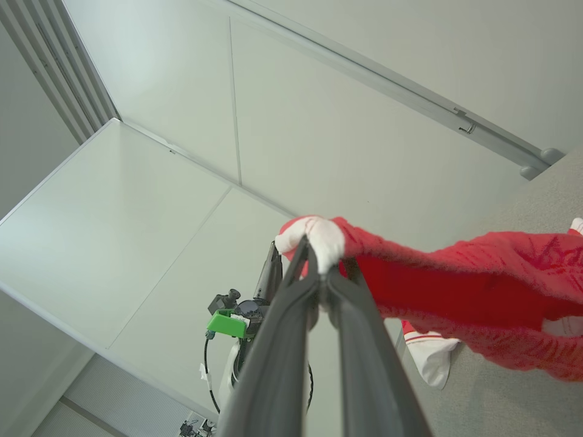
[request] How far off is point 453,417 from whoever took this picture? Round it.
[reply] 41 cm
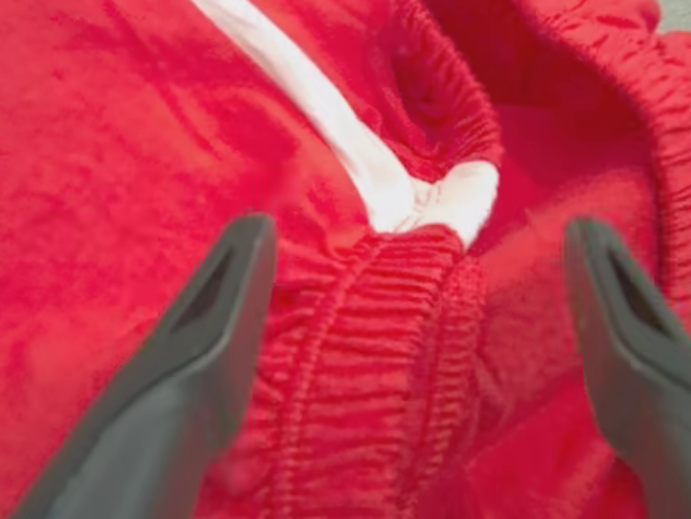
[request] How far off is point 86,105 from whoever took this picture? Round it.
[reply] 12 cm
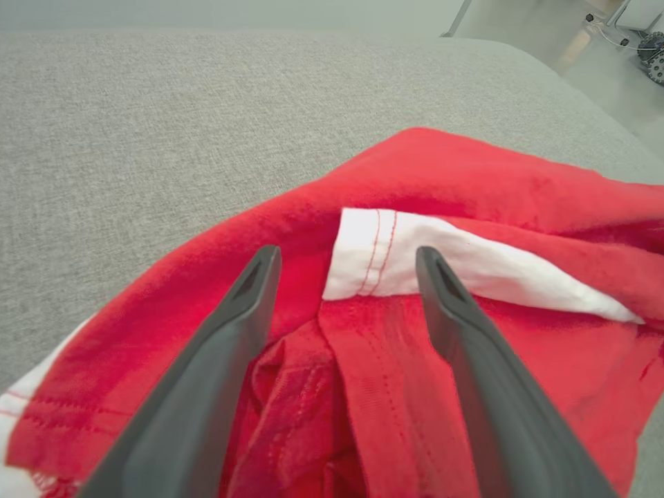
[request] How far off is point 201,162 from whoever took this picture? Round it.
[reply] 16 cm
